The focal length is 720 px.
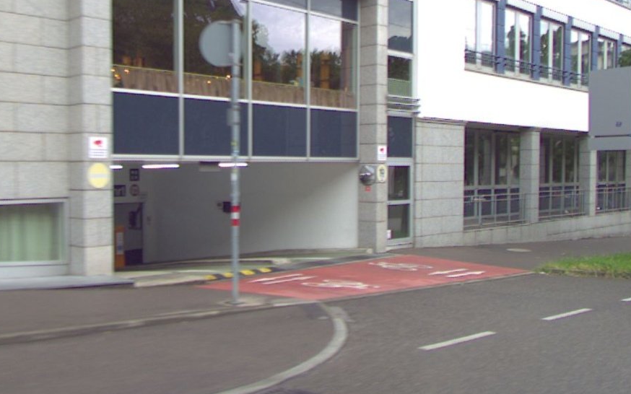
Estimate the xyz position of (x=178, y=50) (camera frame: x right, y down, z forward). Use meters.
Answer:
(-2.69, -2.78, 13.89)

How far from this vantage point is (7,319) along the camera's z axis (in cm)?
721

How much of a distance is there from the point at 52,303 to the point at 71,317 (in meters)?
0.93

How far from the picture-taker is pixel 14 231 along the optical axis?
11.5 meters

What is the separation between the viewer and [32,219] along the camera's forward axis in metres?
11.8

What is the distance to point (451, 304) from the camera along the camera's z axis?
10.9m

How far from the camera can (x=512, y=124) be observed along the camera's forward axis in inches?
1033

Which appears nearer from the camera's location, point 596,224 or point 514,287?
point 514,287

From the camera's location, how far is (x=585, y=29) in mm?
27863

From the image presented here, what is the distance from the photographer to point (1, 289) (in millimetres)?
9274

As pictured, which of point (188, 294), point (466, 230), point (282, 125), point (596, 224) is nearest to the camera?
point (188, 294)

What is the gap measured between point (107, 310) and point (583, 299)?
24.9 ft

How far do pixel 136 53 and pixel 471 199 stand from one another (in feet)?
35.4

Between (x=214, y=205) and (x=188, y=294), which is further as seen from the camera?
(x=214, y=205)

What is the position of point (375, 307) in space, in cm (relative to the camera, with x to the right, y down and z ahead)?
(79, 144, 1003)

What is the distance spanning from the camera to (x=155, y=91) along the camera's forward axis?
13.3 metres

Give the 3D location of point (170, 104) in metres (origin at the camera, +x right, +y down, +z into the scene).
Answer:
(-2.80, -1.73, 13.64)

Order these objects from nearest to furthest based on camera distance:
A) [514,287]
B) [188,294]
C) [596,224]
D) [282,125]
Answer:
[188,294] → [514,287] → [282,125] → [596,224]

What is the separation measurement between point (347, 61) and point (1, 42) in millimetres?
9745

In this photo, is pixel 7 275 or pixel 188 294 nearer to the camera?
pixel 188 294

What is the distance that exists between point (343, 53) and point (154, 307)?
11437 mm

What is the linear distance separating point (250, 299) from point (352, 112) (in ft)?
29.9

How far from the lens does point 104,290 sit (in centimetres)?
1009
